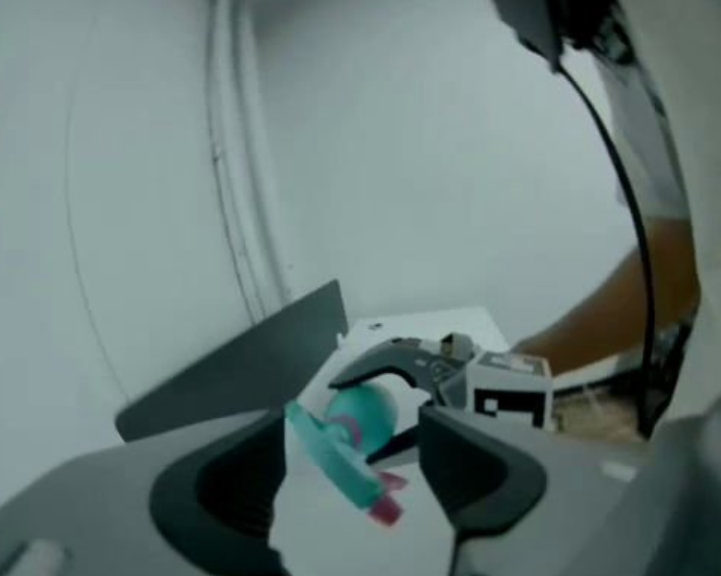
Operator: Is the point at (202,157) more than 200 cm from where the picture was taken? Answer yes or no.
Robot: no
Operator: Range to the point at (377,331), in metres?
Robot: 0.886 m
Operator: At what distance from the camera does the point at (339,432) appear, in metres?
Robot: 0.155 m
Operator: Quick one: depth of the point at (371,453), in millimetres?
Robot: 189 mm
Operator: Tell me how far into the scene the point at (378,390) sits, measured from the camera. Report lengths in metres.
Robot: 0.228 m
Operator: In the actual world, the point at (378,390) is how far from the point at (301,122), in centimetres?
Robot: 107.0 cm
